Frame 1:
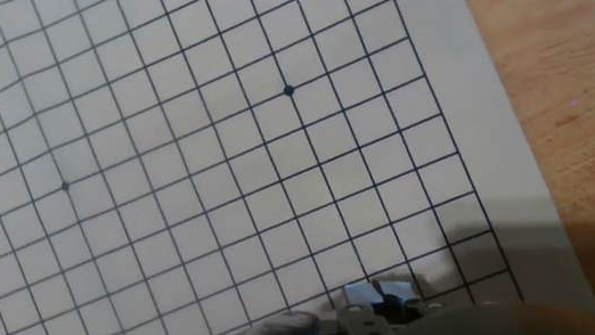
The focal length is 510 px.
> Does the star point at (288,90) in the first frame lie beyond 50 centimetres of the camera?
no
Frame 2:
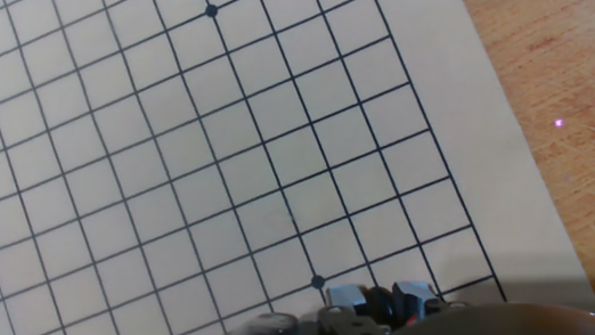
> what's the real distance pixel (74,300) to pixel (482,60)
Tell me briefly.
Looks like 21.6 centimetres.
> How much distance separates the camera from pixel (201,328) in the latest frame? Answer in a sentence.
It's roughly 23.3 centimetres from the lens.
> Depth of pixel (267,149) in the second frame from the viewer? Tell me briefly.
23.7 centimetres, roughly.
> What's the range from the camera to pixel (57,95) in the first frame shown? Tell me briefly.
Roughly 30.2 centimetres.
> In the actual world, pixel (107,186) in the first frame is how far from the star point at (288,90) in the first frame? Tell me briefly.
Best guess: 11.9 centimetres.
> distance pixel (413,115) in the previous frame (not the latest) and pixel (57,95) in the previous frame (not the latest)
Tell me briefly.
20.5 centimetres or so.
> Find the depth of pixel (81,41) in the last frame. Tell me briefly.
25.1 centimetres from the camera.
